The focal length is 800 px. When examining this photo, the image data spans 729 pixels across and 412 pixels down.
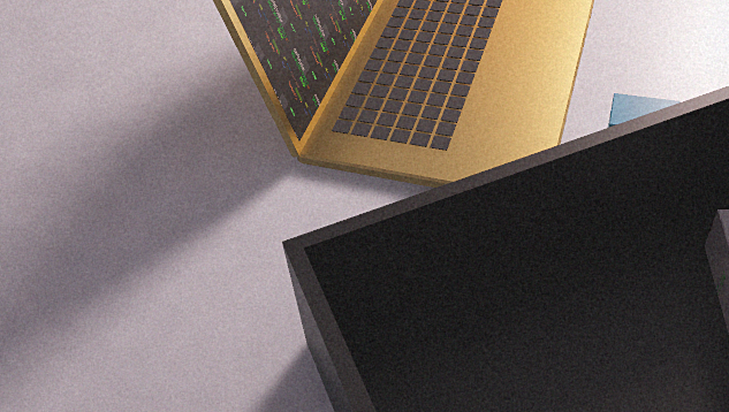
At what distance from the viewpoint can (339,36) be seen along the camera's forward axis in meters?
0.792

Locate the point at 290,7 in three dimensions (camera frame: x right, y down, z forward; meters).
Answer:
(-0.066, -0.179, 0.709)

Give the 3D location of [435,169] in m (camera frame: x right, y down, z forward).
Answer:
(0.063, -0.032, 0.700)

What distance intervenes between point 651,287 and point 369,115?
0.972 ft

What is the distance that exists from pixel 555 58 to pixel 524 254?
0.264 m

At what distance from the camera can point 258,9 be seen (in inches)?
26.13

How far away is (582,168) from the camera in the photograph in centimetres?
56.6

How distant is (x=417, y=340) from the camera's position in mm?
596

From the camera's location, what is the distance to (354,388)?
442 mm

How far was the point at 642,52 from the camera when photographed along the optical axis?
0.804m

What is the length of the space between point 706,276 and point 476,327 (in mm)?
182

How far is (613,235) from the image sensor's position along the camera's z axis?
2.112ft

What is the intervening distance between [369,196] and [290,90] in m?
0.119

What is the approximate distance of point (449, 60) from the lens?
80.0 cm

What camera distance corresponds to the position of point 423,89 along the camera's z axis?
0.774 metres

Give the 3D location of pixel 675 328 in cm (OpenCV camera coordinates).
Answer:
(22.6, 8.9, 58.5)
